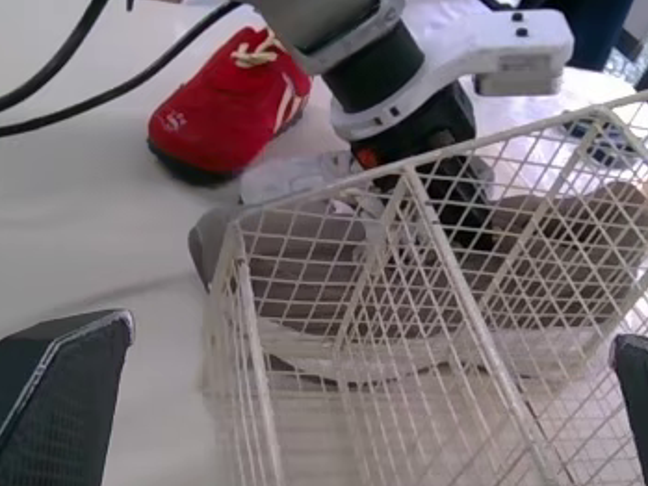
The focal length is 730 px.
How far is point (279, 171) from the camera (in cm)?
47.9
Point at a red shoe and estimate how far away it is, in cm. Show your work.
Location: (207, 132)
Opposite edges: (196, 76), (264, 147)
Size in pixels = √((264 − 196)² + (147 − 76)²) = 98 px
Real size ≈ 6.5 cm
Distance = focal length × real size / size in pixels = 730 × 6.5 / 98 = 48.4 cm
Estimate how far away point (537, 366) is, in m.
0.404
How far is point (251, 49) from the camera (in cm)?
49.5
